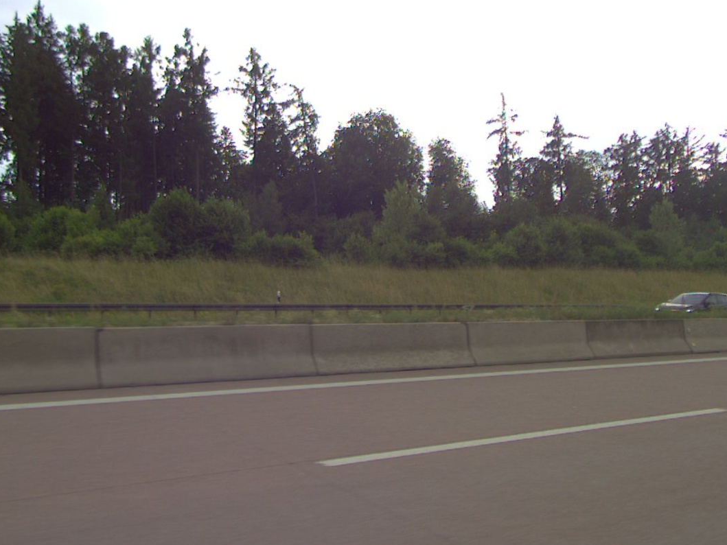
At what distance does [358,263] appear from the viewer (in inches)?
1761

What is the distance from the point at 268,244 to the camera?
42.5m

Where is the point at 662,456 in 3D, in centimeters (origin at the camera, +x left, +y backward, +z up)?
(-254, -604, -151)

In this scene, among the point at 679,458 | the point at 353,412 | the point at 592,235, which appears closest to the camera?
the point at 679,458

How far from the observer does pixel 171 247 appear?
40.6 metres

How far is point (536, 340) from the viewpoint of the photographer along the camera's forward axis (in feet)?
47.1

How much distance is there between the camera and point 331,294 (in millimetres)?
37318

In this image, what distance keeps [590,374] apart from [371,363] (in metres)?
3.57

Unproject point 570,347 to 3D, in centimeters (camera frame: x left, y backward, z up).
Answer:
(-434, -1477, -154)

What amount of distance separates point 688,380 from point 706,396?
171 cm

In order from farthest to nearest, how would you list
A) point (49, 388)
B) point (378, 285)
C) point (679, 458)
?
point (378, 285)
point (49, 388)
point (679, 458)

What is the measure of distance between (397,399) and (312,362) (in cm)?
285

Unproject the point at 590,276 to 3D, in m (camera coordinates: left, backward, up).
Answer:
(-17.58, -55.00, -0.28)

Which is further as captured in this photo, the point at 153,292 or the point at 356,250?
the point at 356,250

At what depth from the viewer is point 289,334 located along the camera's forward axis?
1091cm

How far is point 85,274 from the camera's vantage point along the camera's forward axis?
32.1m

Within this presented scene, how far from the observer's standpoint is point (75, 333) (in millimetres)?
8949

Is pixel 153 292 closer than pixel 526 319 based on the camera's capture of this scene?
No

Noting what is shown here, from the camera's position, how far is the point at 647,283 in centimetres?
5729

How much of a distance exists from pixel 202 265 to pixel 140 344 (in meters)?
28.8

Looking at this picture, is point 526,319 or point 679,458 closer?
point 679,458

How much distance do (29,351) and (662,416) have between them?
7820 mm

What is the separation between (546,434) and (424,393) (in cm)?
235
